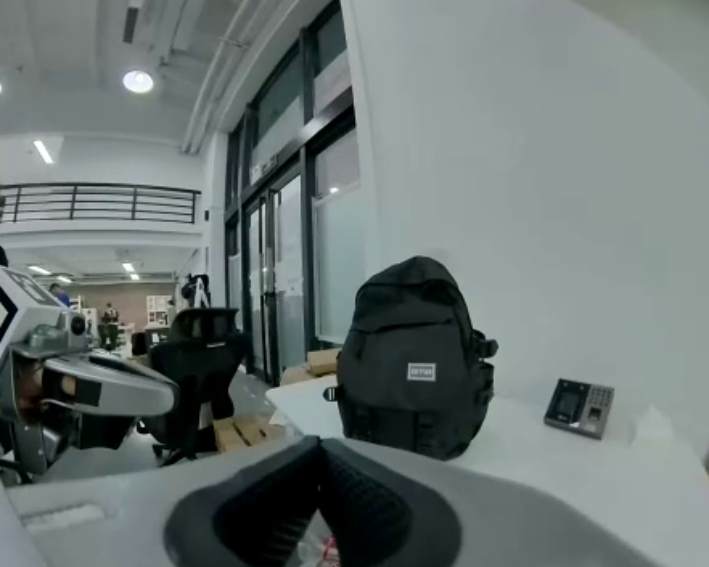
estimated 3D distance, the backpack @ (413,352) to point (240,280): 11.2 feet.
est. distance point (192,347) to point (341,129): 6.6 feet.
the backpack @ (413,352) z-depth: 1.4 feet.
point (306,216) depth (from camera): 7.1 feet.
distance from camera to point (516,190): 2.6 feet.
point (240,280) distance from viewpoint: 10.9 feet.
